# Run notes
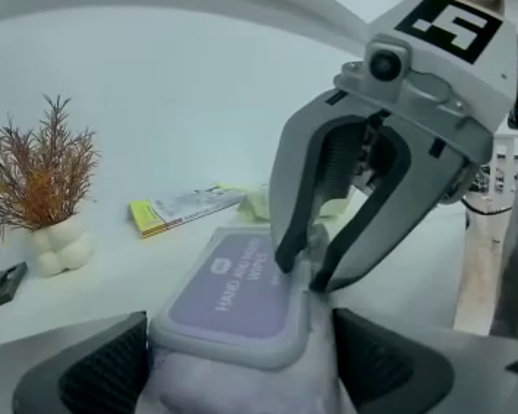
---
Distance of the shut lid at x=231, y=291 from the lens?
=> 10.8 cm
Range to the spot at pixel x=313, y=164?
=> 11.2 cm
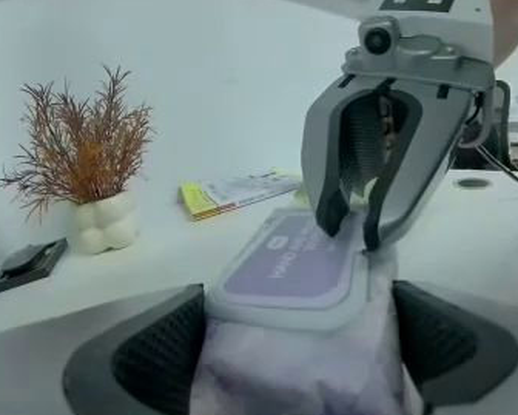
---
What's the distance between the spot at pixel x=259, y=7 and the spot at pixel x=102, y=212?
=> 68.4 cm
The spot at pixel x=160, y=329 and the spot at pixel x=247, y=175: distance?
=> 59.2 cm
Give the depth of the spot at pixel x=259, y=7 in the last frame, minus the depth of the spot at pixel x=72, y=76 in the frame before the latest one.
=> 18.4 cm
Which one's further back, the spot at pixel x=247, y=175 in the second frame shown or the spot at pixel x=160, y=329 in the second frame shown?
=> The spot at pixel x=247, y=175 in the second frame shown
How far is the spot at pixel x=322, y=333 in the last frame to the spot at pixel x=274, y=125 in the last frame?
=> 65.7 cm
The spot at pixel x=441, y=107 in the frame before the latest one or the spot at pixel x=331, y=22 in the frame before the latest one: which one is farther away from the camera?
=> The spot at pixel x=331, y=22 in the frame before the latest one
